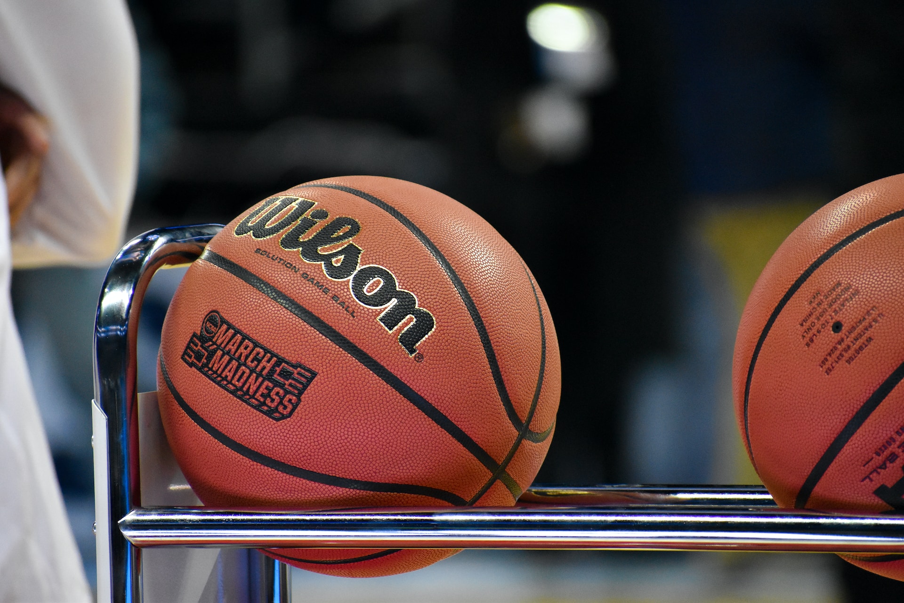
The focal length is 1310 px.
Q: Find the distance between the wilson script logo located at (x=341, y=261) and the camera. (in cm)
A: 79 cm
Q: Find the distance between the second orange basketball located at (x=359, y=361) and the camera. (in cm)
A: 77 cm
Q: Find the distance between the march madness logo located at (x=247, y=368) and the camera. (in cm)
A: 78 cm
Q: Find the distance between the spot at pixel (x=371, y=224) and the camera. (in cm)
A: 81 cm
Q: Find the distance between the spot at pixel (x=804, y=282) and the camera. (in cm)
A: 78 cm
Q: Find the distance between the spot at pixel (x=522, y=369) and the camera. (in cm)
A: 80 cm
